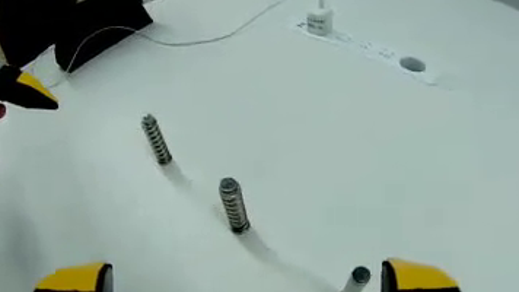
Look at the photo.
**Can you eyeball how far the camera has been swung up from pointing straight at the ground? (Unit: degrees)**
45°

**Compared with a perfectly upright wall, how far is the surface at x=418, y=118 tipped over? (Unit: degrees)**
90°

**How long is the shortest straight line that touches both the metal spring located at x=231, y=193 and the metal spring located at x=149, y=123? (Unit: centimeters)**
10 centimeters

